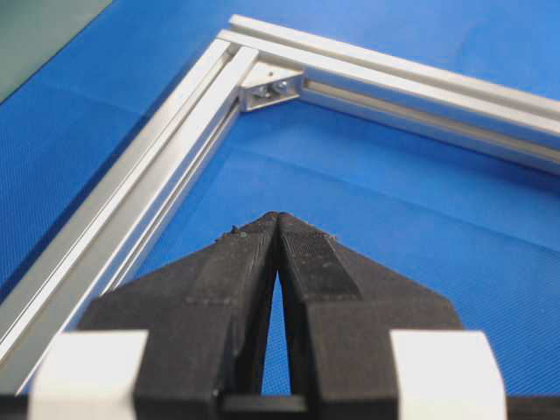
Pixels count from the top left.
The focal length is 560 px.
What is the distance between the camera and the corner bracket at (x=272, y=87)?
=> Approximately 327mm
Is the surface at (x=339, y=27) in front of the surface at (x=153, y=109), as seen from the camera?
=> No
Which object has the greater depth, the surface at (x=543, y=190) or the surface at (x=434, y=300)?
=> The surface at (x=543, y=190)
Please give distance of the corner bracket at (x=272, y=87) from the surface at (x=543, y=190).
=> Approximately 162mm
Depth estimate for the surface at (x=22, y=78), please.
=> Approximately 344mm
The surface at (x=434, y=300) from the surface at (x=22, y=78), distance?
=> Approximately 333mm
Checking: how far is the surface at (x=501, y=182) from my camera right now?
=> Approximately 305mm
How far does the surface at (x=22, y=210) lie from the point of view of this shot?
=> Approximately 279mm
